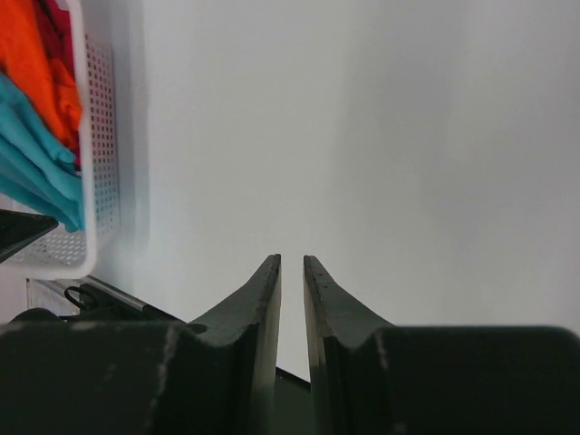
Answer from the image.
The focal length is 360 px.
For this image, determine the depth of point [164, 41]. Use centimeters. Depth: 43.8 cm.
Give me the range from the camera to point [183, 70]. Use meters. 0.427 m from the camera.
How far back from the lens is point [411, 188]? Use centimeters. 30.7 cm.
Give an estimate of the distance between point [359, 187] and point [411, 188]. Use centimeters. Close to 4.8 cm.
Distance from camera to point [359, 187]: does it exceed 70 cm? no
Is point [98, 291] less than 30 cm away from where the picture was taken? no
